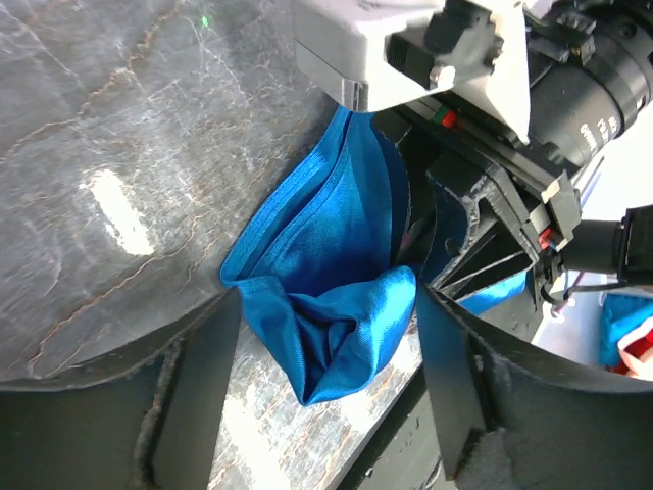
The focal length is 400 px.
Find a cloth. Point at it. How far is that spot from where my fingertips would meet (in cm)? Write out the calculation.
Where the fingertips would meet: at (327, 296), depth ~ 14.9 cm
Cloth: at (328, 296), depth ~ 17.3 cm
Ahead = object depth - fingertip depth = 17.3 - 14.9 = 2.4 cm
Right of the fingertips ~ 0.0 cm
Down from the fingertips ~ 0.3 cm
Straight-line distance = sqrt(ahead**2 + right**2 + down**2) = sqrt(2.4**2 + 0.0**2 + 0.3**2) = 2.4 cm
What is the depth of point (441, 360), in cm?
11.2
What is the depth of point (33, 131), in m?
0.114
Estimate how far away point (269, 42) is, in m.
0.170
